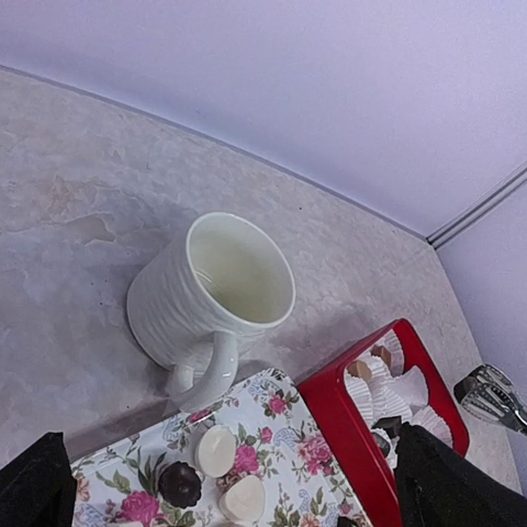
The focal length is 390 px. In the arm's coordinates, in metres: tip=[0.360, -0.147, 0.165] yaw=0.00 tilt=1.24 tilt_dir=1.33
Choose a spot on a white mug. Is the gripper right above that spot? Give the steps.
White mug: at (243, 288)
Where the gripper would land: (86, 493)
Gap right in the image: about 0.085 m
Gap up in the image: about 0.158 m
Image right, in the arm's axes = (cos(yaw), sin(yaw)) = (cos(0.00), sin(0.00)) = (1.000, 0.000)
Image up, in the arm's axes = (-sin(yaw), cos(yaw)) = (0.000, 1.000)
Move = gap right * image right + gap up * image up = 0.085 * (1.000, 0.000) + 0.158 * (0.000, 1.000) = (0.085, 0.158) m
Target = tip + move = (0.360, -0.147) + (0.085, 0.158) = (0.445, 0.011) m
Distance to move = sqrt(0.085^2 + 0.158^2) = 0.179 m
Lined up (within 0.02 m)? 0.179 >= 0.02, so no
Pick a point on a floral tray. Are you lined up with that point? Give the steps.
Floral tray: at (282, 447)
Where the gripper would land: (86, 493)
Gap right in the image: about 0.154 m
Gap up in the image: about 0.053 m
Image right, in the arm's axes = (cos(yaw), sin(yaw)) = (cos(0.00), sin(0.00)) = (1.000, 0.000)
Image up, in the arm's axes = (-sin(yaw), cos(yaw)) = (0.000, 1.000)
Move = gap right * image right + gap up * image up = 0.154 * (1.000, 0.000) + 0.053 * (0.000, 1.000) = (0.154, 0.053) m
Target = tip + move = (0.360, -0.147) + (0.154, 0.053) = (0.514, -0.094) m
Distance to move = sqrt(0.154^2 + 0.053^2) = 0.163 m
Lined up (within 0.02 m)? 0.163 >= 0.02, so no
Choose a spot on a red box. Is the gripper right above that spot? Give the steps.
Red box: at (345, 430)
Where the gripper would land: (86, 493)
Gap right in the image: about 0.191 m
Gap up in the image: about 0.060 m
Image right, in the arm's axes = (cos(yaw), sin(yaw)) = (cos(0.00), sin(0.00)) = (1.000, 0.000)
Image up, in the arm's axes = (-sin(yaw), cos(yaw)) = (0.000, 1.000)
Move = gap right * image right + gap up * image up = 0.191 * (1.000, 0.000) + 0.060 * (0.000, 1.000) = (0.191, 0.060) m
Target = tip + move = (0.360, -0.147) + (0.191, 0.060) = (0.551, -0.087) m
Distance to move = sqrt(0.191^2 + 0.060^2) = 0.200 m
Lined up (within 0.02 m)? 0.200 >= 0.02, so no
